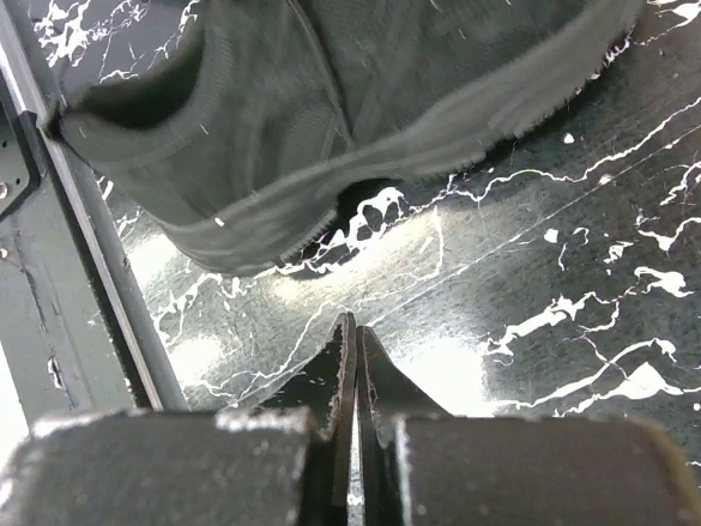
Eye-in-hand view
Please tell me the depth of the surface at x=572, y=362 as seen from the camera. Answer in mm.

The depth is 225 mm.

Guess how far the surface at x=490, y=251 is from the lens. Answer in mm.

245 mm.

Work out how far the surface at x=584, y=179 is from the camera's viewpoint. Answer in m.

The camera is 0.228 m from the surface at x=584, y=179.

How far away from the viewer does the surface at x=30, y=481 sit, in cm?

Its depth is about 3.2 cm.

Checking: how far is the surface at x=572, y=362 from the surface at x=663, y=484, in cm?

Estimated: 21.6 cm.

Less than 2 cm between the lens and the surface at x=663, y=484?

No

